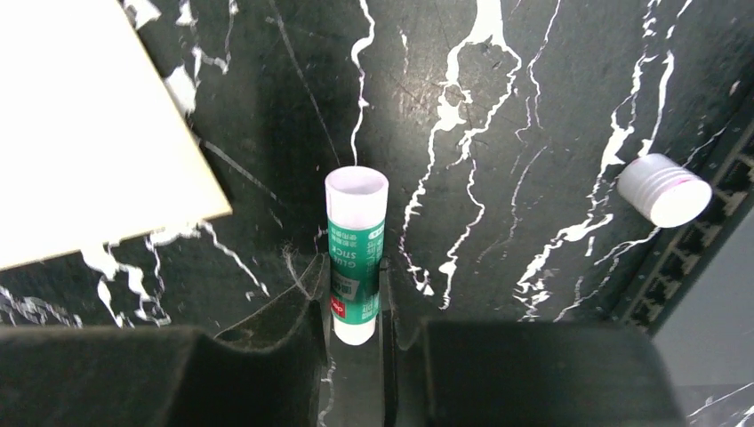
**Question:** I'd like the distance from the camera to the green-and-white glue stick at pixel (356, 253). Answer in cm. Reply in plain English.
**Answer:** In this image, the depth of the green-and-white glue stick at pixel (356, 253) is roughly 12.6 centimetres.

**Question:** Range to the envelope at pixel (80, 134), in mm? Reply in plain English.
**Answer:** Seen from the camera, the envelope at pixel (80, 134) lies at a depth of 119 millimetres.

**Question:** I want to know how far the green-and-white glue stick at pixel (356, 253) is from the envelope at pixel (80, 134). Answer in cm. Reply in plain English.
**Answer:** A string stretched from the green-and-white glue stick at pixel (356, 253) to the envelope at pixel (80, 134) would measure 9.4 centimetres.

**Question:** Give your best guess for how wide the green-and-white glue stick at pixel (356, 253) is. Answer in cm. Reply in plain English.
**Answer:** Edge to edge, the green-and-white glue stick at pixel (356, 253) spans 1.7 centimetres.

